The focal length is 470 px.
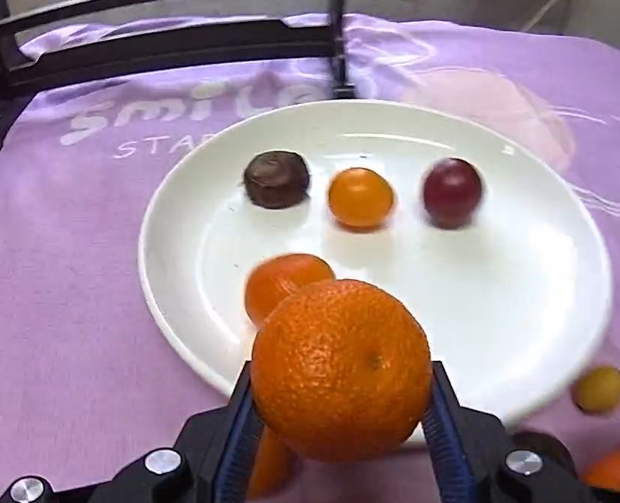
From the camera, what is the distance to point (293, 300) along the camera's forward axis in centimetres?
10.8

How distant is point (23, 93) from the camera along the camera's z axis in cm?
39.3

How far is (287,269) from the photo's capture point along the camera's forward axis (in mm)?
202

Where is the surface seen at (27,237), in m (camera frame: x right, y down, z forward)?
(-0.191, -0.010, 0.272)

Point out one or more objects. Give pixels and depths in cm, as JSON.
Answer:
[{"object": "dark red plum", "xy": [452, 193], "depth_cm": 25.3}, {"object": "small orange fruit", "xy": [360, 196], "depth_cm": 25.7}, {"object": "brown fruit", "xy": [277, 178], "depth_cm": 27.6}, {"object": "white plate", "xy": [500, 308], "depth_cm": 23.0}, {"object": "large orange mandarin", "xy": [342, 372], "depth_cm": 9.5}, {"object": "small yellow fruit", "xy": [600, 388], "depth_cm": 18.1}]

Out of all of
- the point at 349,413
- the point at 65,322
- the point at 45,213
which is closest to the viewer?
the point at 349,413

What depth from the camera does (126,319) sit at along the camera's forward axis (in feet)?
0.761

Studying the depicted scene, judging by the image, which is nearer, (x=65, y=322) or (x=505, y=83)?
(x=65, y=322)

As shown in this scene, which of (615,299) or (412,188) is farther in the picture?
(412,188)

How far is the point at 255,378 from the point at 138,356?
139 mm

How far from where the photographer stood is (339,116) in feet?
1.069

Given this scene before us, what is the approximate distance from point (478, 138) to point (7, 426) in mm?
342

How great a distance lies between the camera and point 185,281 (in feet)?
0.763

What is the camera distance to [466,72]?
411mm

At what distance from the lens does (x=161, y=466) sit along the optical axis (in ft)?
0.248

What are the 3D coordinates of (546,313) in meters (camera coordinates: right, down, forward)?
(0.125, 0.033, 0.221)

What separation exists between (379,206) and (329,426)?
0.591ft

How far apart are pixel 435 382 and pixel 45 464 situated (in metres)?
0.181
